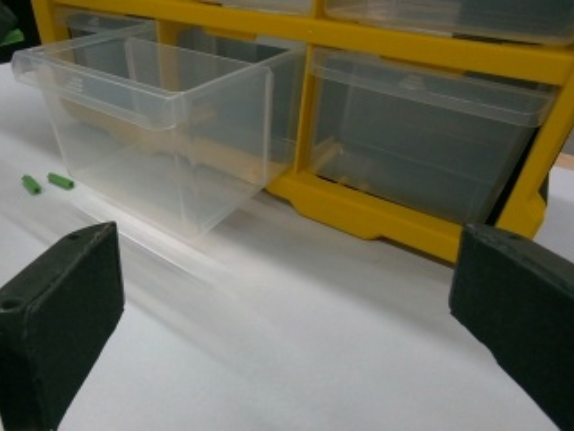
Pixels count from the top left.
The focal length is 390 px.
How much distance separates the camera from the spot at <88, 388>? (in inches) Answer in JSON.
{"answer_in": 6.0}
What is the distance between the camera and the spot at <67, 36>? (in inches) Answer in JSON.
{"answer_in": 12.7}
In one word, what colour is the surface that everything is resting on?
White
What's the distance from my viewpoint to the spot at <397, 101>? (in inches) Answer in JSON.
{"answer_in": 8.5}
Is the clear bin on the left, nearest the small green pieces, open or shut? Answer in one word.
Open
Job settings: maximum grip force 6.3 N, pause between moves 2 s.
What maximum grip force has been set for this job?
The maximum grip force is set to 6.3 N.
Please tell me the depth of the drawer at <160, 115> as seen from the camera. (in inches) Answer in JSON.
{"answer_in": 6.0}
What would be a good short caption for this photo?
Gripper facing clear plastic drawers
